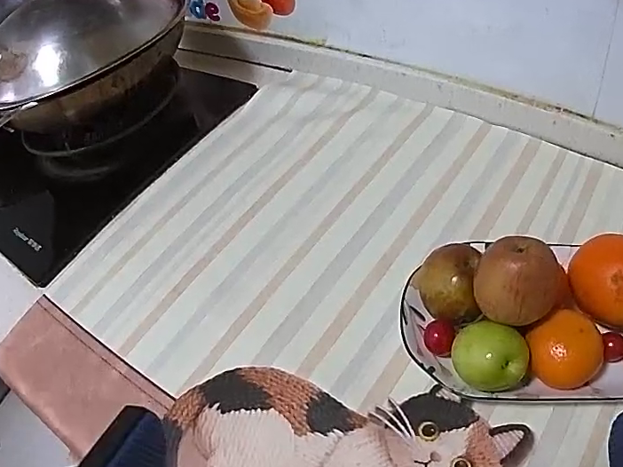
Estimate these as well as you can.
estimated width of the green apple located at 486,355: 6 cm
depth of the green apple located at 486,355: 38 cm
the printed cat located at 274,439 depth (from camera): 41 cm
